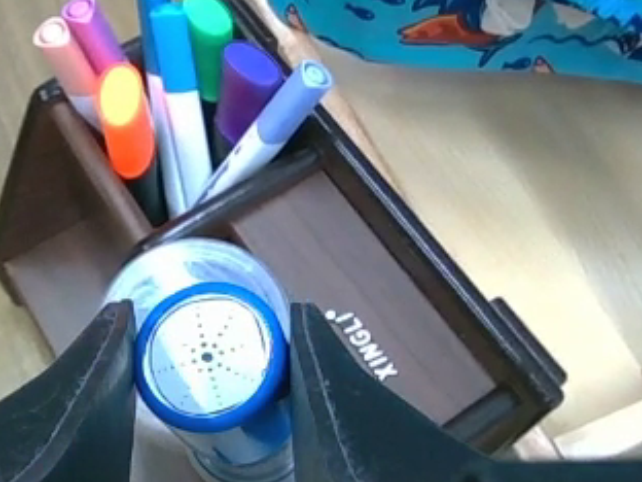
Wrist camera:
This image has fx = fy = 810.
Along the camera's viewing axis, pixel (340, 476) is 3.0 in out.
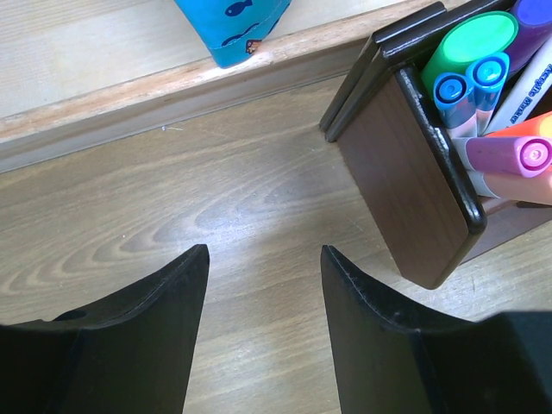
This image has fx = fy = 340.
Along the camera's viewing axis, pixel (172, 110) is 9.7 in out.
